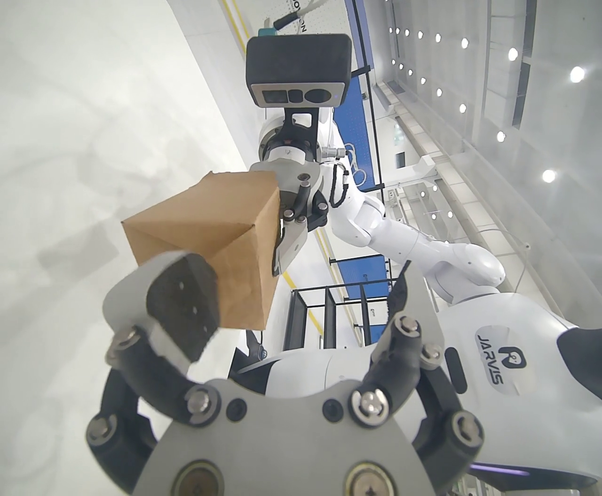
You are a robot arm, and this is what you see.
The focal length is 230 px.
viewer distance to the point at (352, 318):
3901 mm.
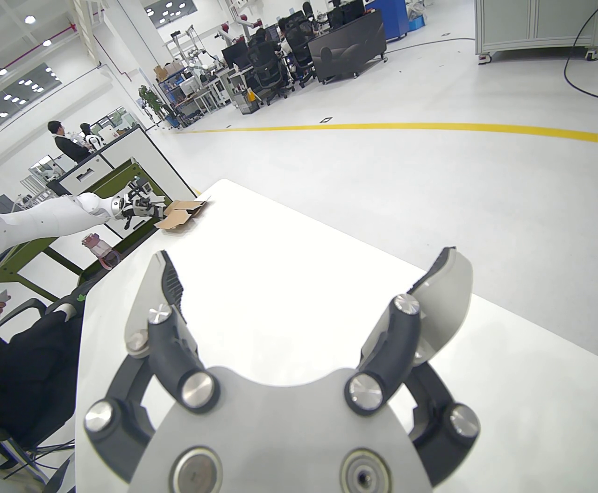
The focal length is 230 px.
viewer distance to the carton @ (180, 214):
687 mm.
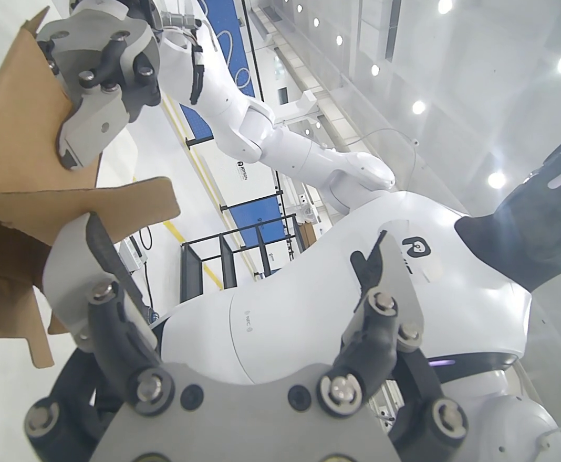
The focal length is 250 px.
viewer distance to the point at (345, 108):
5832 mm.
